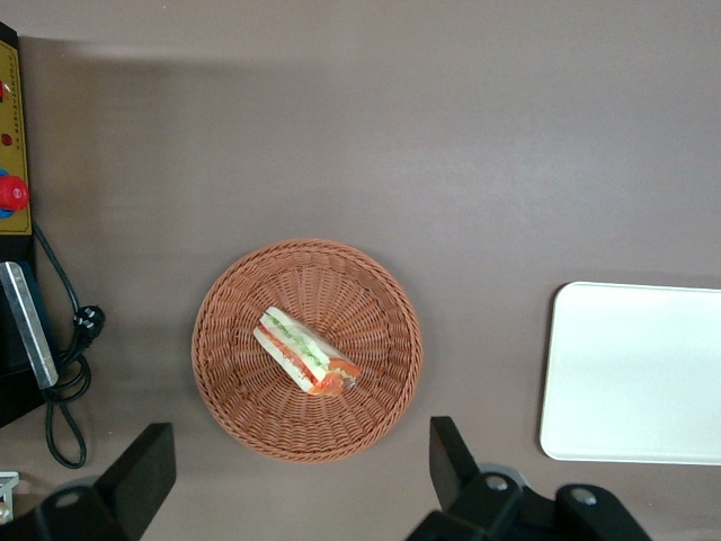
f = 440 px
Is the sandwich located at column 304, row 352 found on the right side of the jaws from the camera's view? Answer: No.
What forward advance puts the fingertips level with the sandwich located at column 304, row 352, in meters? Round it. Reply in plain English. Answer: Projected onto the approach axis, the distance from the fingertips to the sandwich located at column 304, row 352 comes to 0.33m.
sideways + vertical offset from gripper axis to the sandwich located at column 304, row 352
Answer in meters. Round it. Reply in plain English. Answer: Aligning the claw with the sandwich located at column 304, row 352 in the gripper frame takes 0.05m to the left and 0.09m down.
